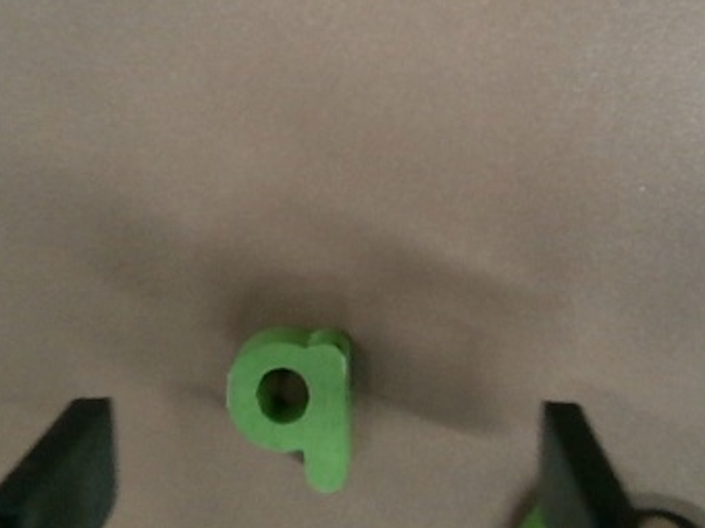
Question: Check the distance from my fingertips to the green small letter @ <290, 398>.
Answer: 0.5 inches

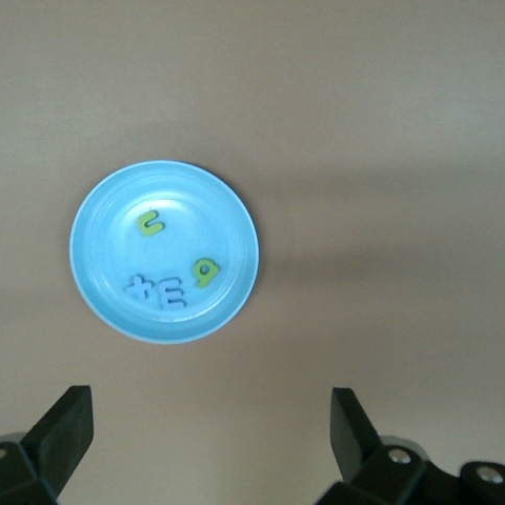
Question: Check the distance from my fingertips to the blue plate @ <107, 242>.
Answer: 12.7 inches

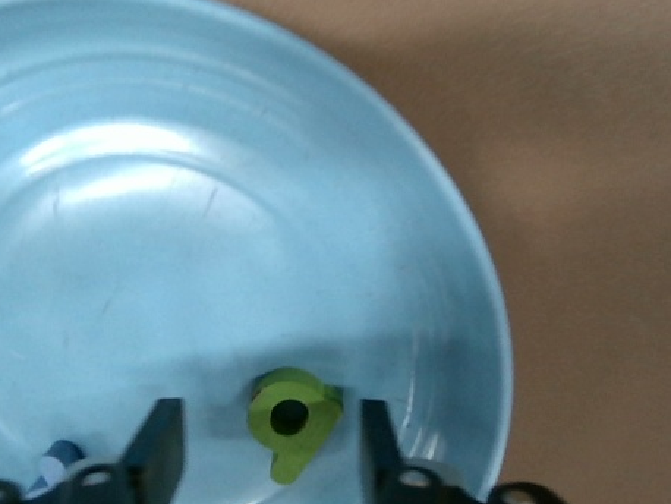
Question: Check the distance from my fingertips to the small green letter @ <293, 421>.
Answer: 0.4 inches

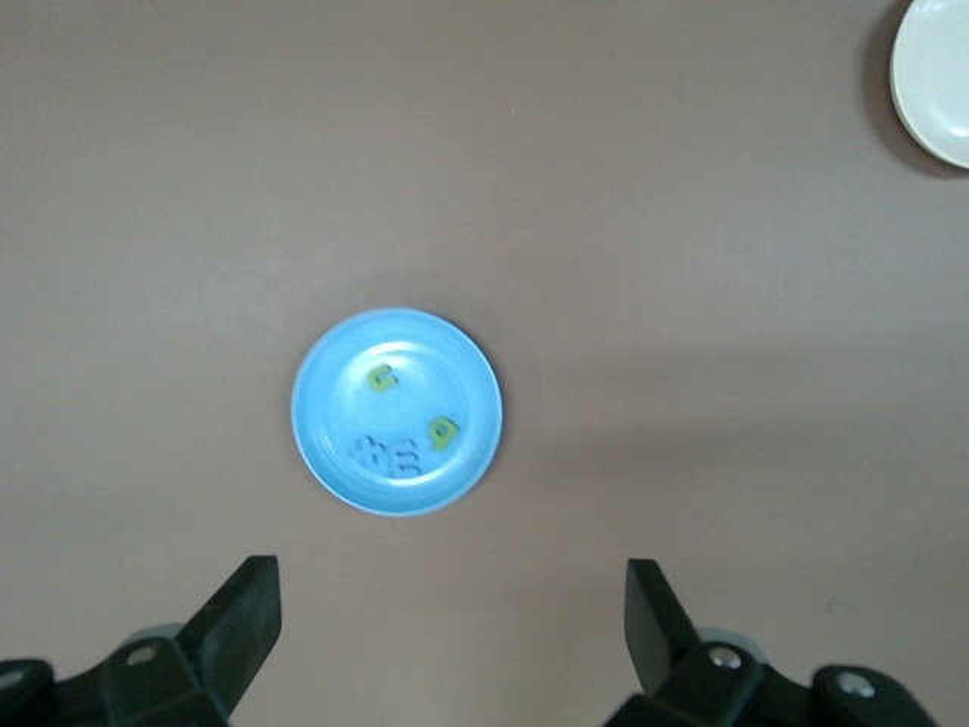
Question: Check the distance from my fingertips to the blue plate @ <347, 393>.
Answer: 17.1 inches

